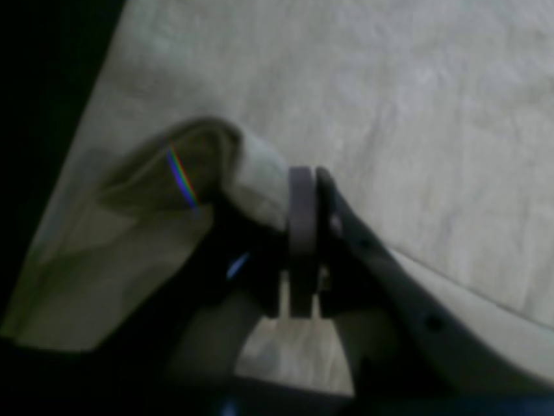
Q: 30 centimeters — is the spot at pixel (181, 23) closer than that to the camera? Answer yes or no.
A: yes
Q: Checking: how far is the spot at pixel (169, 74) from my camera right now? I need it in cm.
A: 11.5 centimeters from the camera.
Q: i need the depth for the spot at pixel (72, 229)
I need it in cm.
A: That's 10.5 centimeters.
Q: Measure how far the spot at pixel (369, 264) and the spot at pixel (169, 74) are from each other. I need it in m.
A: Estimated: 0.087 meters.
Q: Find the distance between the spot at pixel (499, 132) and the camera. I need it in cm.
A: 18.8 centimeters or so.
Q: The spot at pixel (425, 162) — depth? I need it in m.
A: I'd estimate 0.167 meters.
